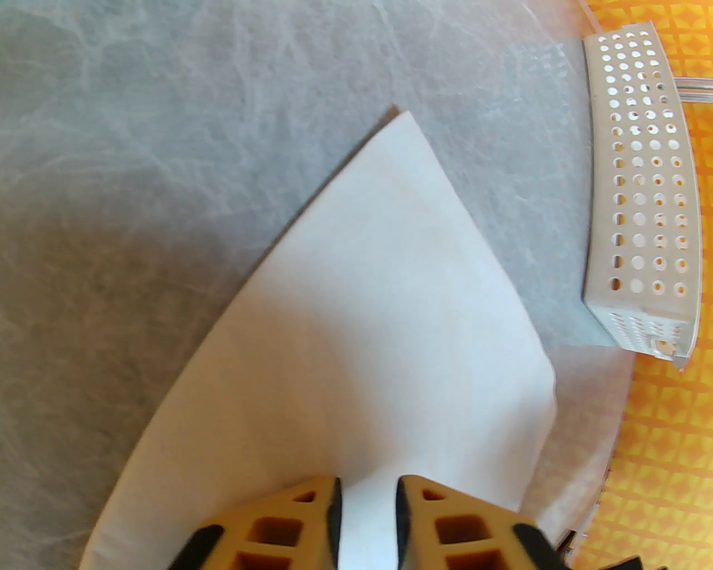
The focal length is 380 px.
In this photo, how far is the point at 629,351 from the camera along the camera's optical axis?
38.8 cm

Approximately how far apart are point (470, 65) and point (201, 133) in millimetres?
106

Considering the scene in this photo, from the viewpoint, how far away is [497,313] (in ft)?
0.439

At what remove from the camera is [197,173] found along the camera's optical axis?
6.4 centimetres

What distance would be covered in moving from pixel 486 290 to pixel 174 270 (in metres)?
0.102

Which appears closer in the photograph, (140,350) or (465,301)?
(140,350)

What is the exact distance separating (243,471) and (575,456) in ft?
1.001

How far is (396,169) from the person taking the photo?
0.312 feet

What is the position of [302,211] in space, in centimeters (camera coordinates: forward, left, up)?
(8.0, 1.2, 1.9)

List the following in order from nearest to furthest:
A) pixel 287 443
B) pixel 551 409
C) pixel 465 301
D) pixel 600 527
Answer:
pixel 287 443 < pixel 465 301 < pixel 551 409 < pixel 600 527

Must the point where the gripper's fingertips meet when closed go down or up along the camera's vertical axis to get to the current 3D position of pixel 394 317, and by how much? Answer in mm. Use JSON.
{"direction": "up", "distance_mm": 40}

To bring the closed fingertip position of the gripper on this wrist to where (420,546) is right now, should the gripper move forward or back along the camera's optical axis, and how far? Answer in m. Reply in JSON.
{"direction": "back", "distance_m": 0.034}

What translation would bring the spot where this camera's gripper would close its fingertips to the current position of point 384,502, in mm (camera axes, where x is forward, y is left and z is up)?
(13, -13, -19)

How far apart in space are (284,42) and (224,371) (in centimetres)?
7.5

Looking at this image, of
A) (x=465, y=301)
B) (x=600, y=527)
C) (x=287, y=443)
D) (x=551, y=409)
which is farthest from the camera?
(x=600, y=527)

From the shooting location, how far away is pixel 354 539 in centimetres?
9.8

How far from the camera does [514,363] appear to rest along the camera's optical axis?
0.489 feet

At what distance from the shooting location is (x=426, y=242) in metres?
0.104

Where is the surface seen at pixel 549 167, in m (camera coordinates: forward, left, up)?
(0.163, -0.097, 0.066)

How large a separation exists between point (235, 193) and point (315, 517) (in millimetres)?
68

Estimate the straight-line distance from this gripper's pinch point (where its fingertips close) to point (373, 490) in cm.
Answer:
1.7

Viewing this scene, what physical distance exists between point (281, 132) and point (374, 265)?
0.040 metres

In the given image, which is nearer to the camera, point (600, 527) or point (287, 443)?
point (287, 443)

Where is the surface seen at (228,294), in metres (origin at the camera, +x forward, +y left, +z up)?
(0.071, 0.026, 0.001)

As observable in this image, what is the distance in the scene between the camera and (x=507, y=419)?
153mm

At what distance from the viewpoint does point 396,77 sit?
0.093 metres

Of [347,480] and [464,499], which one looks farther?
[347,480]
